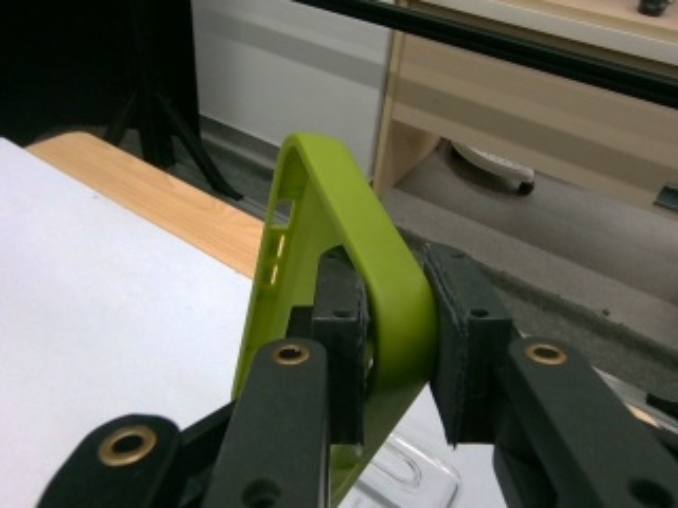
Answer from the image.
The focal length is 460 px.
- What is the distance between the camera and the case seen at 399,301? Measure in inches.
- 3.4 inches
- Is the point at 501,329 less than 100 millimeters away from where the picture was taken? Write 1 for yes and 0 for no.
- 1
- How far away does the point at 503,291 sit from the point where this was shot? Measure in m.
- 1.411 meters
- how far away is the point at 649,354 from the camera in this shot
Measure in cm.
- 126.3 centimeters
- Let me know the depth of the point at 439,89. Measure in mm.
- 1334 millimeters
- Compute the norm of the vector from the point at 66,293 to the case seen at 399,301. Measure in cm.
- 41.6 centimeters
